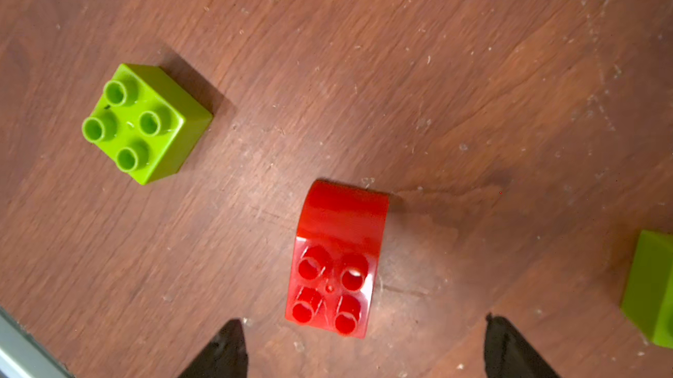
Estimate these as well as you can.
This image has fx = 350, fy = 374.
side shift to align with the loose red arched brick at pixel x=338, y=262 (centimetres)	1.2 left
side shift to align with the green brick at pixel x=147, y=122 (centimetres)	8.1 left
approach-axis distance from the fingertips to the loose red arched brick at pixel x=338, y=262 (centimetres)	3.1
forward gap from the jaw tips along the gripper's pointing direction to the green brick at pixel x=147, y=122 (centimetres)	5.2
